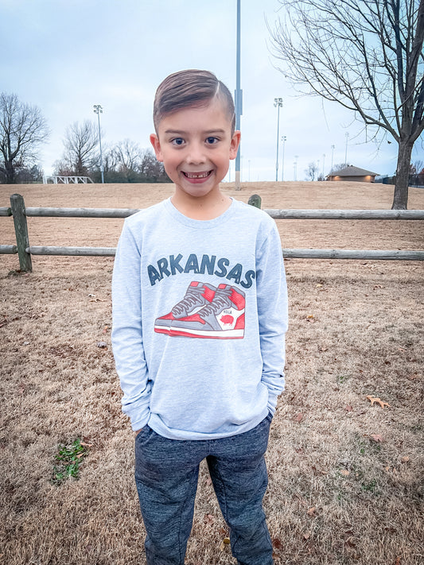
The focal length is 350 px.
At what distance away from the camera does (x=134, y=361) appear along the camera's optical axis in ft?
3.94

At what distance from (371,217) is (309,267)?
199cm

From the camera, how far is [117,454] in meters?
2.33

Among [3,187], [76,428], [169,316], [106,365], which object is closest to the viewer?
[169,316]

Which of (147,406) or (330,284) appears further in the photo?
(330,284)

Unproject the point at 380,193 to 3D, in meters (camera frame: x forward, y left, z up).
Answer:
(27.84, -13.41, 7.09)

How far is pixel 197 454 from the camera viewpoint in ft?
3.83

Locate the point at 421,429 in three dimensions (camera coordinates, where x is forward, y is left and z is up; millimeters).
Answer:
(2559, -1529, -1075)

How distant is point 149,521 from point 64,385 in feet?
7.11

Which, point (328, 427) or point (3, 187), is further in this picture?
point (3, 187)

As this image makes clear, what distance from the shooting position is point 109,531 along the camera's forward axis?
1.82 meters

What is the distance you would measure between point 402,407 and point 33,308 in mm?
4459

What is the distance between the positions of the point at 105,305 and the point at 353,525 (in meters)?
3.93

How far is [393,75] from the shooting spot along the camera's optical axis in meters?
11.4

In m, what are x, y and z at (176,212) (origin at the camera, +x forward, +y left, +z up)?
(1.21, 0.12, 0.24)

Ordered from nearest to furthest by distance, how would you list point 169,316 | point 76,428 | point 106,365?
1. point 169,316
2. point 76,428
3. point 106,365

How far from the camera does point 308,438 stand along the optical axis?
2486 mm

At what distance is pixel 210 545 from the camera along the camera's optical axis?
1775 mm

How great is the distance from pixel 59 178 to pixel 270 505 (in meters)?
52.9

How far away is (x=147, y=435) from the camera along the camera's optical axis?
1182 millimetres

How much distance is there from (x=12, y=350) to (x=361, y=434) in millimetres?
3372

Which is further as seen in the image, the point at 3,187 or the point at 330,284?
the point at 3,187

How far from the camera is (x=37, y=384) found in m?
3.08
